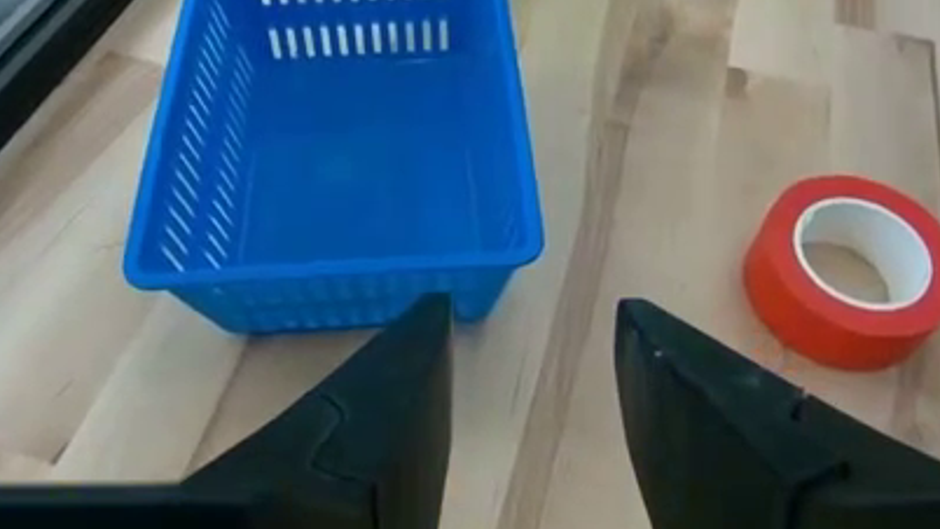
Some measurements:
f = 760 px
quick check: the red tape roll seen at <854, 270> left or right of the tool tip
Right, judging by the image.
How far ahead along the tool axis is the red tape roll seen at <854, 270> from the TCP?
14.5cm from the fingertips.
